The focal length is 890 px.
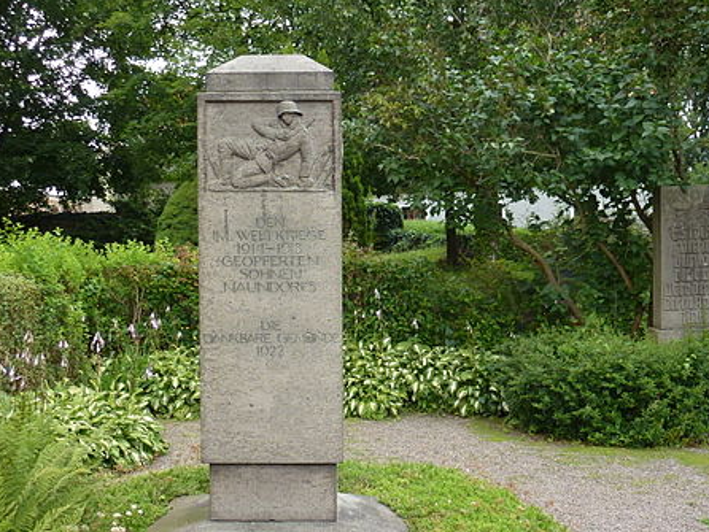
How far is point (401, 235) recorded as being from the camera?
86.1 feet

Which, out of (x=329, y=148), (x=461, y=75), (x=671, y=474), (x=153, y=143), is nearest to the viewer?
(x=329, y=148)

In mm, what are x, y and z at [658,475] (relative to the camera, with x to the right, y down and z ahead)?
(2621, 1811, 7678)

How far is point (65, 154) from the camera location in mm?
23518

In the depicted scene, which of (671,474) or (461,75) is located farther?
(461,75)

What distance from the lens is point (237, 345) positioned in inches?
200

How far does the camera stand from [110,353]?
11244mm

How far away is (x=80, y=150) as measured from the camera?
77.7ft

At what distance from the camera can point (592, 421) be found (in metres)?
8.94

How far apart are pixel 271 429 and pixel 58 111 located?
842 inches

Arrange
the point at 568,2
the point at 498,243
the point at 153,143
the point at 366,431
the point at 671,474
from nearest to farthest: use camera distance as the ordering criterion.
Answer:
the point at 671,474, the point at 366,431, the point at 498,243, the point at 568,2, the point at 153,143

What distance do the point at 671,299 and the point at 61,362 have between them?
23.5 feet

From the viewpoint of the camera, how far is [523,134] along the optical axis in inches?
434

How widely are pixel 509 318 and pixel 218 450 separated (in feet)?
23.6

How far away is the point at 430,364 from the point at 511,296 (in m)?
1.80

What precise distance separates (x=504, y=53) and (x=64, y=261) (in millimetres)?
6027

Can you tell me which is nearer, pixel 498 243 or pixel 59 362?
pixel 59 362

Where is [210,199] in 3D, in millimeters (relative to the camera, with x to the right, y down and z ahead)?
(-808, -370, 5036)

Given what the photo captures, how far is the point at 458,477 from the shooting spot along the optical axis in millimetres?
7073

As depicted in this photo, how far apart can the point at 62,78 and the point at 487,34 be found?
1573 centimetres

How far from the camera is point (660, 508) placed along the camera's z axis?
667cm

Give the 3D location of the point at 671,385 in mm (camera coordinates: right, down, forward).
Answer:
(3168, 1199, 8986)

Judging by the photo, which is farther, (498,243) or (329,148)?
(498,243)
